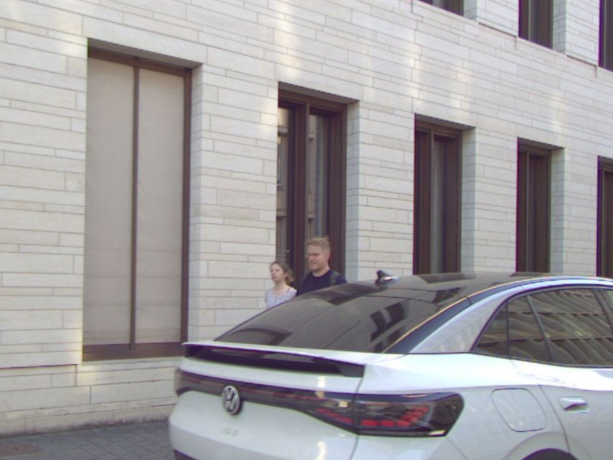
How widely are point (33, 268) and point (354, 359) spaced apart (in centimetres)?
406

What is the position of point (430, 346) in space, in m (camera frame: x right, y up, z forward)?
(0.50, -0.46, 2.88)

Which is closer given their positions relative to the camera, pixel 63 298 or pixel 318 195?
pixel 63 298

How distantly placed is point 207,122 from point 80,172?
1529 millimetres

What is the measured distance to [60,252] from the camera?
19.7ft

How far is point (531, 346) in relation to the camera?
10.8 ft

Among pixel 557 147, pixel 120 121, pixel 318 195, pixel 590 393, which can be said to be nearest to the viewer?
pixel 590 393

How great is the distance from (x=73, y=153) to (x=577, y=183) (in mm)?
9242

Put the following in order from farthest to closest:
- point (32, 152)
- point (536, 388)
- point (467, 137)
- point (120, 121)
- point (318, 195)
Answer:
point (467, 137)
point (318, 195)
point (120, 121)
point (32, 152)
point (536, 388)

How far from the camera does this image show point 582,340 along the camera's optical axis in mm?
3601

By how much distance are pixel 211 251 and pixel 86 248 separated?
1388mm

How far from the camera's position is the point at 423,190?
10183mm

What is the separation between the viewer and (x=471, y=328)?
3125mm

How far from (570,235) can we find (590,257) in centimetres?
133

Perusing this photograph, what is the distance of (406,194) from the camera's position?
9.47 m

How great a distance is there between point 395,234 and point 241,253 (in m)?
2.57

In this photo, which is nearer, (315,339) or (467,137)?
(315,339)

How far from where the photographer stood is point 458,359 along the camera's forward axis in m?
2.98

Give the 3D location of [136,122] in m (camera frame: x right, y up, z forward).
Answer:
(-1.78, 1.08, 6.94)

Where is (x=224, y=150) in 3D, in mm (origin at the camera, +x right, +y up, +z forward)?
(-911, 831, 7361)

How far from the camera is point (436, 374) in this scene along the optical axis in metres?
2.80

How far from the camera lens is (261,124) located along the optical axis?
25.5 ft

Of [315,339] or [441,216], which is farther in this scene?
[441,216]
